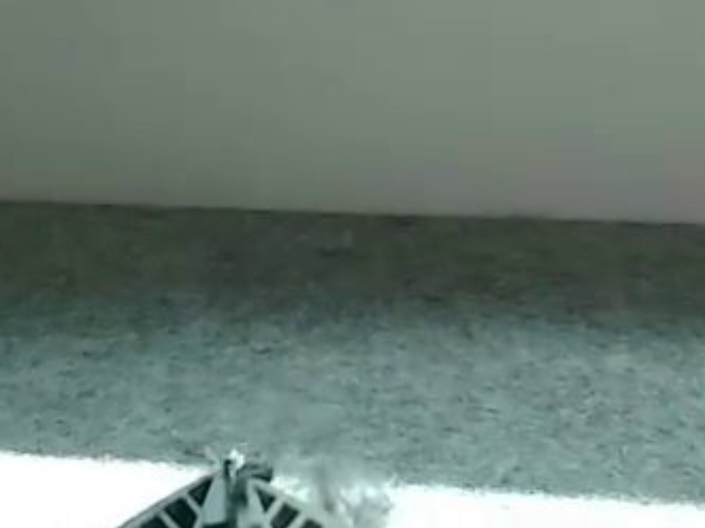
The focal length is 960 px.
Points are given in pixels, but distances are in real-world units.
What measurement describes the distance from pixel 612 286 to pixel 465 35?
127 millimetres

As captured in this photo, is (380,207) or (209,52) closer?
(209,52)

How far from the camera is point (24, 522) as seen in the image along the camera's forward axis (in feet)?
0.96

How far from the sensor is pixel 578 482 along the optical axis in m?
0.31

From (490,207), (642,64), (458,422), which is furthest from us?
(490,207)

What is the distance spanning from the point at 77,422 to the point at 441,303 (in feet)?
0.52

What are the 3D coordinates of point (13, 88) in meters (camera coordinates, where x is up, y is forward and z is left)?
(0.085, 0.466, 0.164)

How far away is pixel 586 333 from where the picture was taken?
38.6 centimetres

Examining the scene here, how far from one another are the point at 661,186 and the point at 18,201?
31.6cm

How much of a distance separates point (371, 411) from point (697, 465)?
0.11 m

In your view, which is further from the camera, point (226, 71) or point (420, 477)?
point (226, 71)

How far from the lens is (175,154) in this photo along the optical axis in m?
0.47

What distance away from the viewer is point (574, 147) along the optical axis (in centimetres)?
45.6

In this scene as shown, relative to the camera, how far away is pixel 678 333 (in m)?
0.39

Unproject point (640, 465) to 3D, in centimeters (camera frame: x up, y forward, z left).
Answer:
(-6.6, 31.8, -9.4)

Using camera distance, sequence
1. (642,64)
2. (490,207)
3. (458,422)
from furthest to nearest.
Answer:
(490,207) → (642,64) → (458,422)

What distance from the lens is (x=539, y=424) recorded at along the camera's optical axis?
336mm

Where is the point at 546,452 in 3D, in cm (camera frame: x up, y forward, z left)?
(-6.3, 32.3, -6.5)

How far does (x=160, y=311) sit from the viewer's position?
39.8 centimetres

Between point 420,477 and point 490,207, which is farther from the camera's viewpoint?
point 490,207

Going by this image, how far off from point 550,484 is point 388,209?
19.9 centimetres

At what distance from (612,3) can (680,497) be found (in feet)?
0.71

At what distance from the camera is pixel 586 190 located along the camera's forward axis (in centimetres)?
46.5
